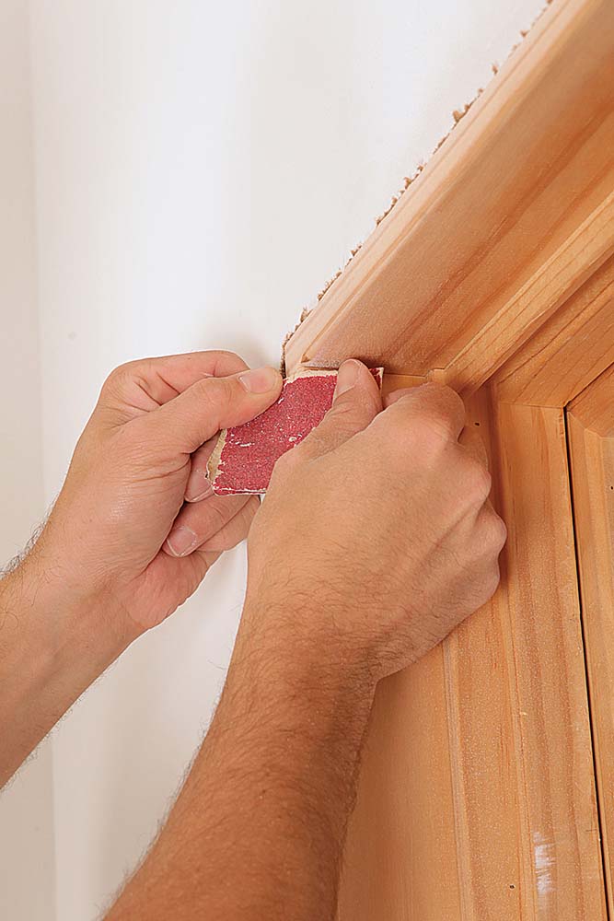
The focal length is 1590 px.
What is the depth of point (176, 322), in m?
0.729
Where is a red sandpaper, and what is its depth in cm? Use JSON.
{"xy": [272, 432], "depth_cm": 58.2}
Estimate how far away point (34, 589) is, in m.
0.673
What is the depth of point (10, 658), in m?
0.680
